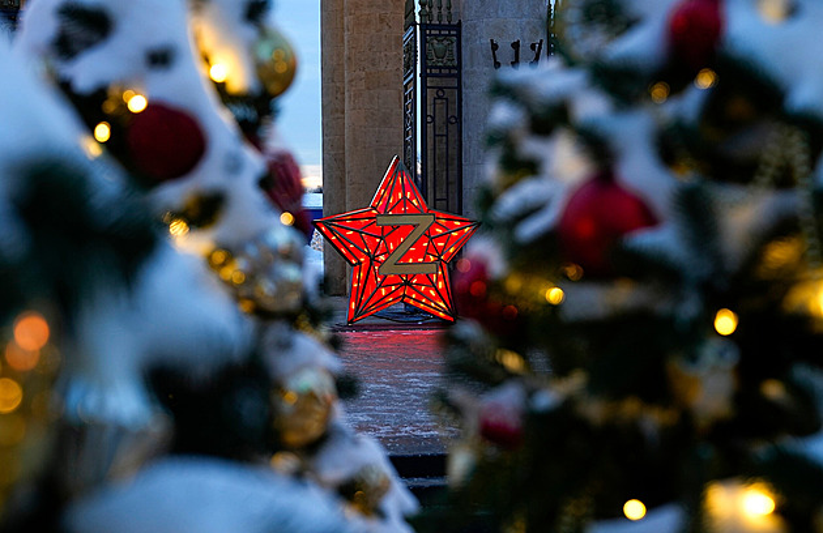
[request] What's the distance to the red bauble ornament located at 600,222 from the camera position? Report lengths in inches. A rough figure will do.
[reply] Roughly 52 inches
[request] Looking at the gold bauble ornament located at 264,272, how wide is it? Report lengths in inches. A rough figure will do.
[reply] Roughly 3 inches
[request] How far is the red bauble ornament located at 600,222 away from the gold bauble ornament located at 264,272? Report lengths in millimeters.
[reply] Roughly 325 millimeters
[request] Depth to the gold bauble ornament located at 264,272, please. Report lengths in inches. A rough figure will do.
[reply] Roughly 57 inches
